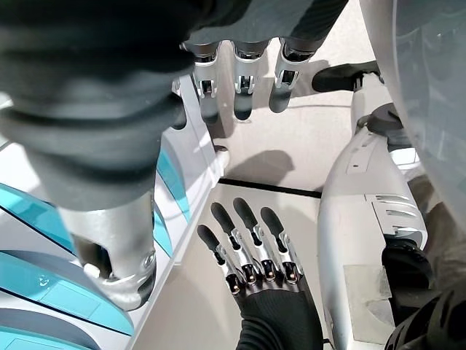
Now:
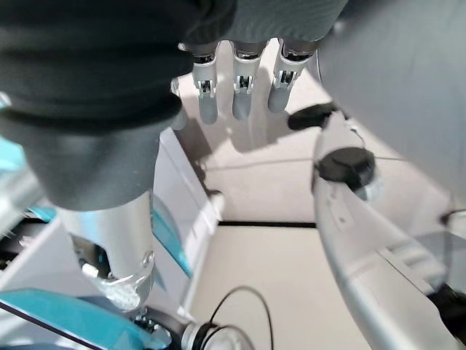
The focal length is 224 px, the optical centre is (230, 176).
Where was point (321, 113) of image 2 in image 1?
[352, 75]
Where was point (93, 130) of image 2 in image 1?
on the gripper
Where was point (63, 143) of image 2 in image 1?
on the gripper
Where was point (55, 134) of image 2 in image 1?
on the gripper
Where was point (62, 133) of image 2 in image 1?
on the gripper
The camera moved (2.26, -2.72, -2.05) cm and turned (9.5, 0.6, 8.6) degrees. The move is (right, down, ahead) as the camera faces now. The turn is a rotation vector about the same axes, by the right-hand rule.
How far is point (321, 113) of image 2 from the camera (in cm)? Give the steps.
Same point in image 1: (352, 75)
Lens distortion: small
Without the rotation = (352, 75) rotated by (-9.5, -0.6, -8.6) degrees = (329, 102)
Shift in y = 102 − 113 = -11 px
Pixels from centre = 102 − 176 = -74 px
Depth = (focal length × move down − pixels from centre × move ahead) ÷ shift = (224 × (-2.72) − (-74) × (-2.05)) ÷ (-11) = (-609.28 − 151.7) ÷ (-11) = -760.98 ÷ (-11) = 69.2 cm
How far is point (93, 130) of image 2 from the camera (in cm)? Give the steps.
Same point in image 1: it moves with the camera, so can't triangulate
Depth by eye ≈ 5.0 cm
